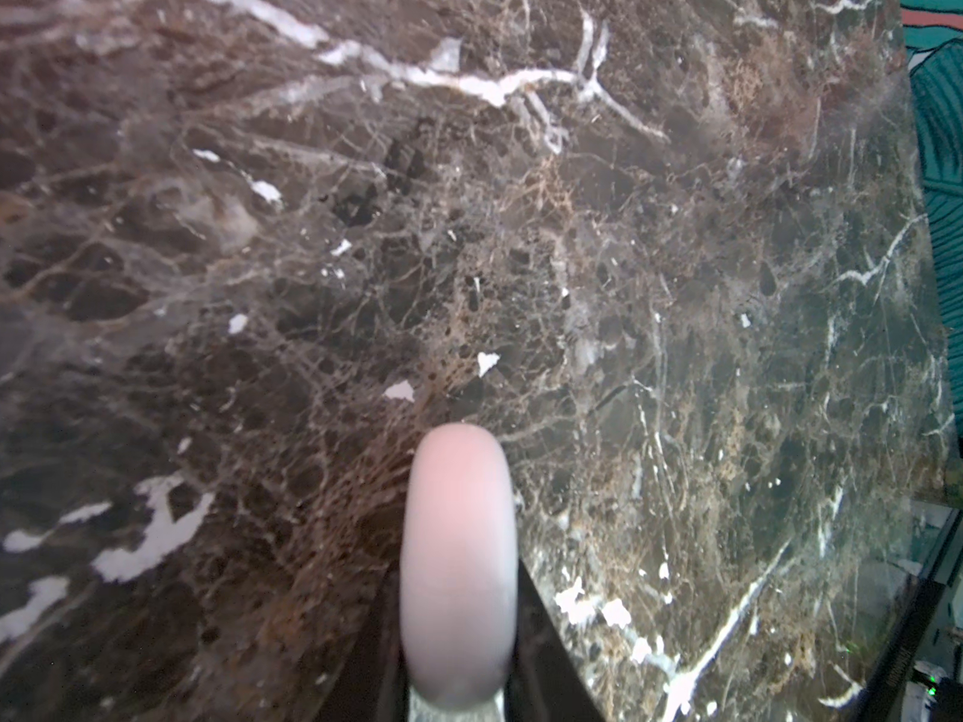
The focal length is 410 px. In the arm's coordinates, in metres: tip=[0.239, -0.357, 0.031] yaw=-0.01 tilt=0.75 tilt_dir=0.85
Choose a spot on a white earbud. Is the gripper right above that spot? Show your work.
White earbud: at (460, 537)
Spot straight below the gripper: (425, 554)
Offset right in the image ≈ -0.014 m (measured parallel to the ground, though from here the point appears right of the landing spot)
Offset up in the image ≈ 0.019 m
Image right, in the arm's axes = (cos(yaw), sin(yaw)) = (cos(-0.01), sin(-0.01)) = (1.000, -0.010)
Image up, in the arm's axes = (-sin(yaw), cos(yaw)) = (0.010, 1.000)
Move = offset right × image right + offset up × image up = -0.014 × (1.000, -0.010) + 0.019 × (0.010, 1.000) = (-0.014, 0.019) m
Goal = tip + move = (0.239, -0.357) + (-0.014, 0.019) = (0.225, -0.338) m
Distance to move = √((-0.014)² + 0.019²) = 0.024 m
Lined up (within 0.02 m)? 0.024 ≥ 0.02, so no
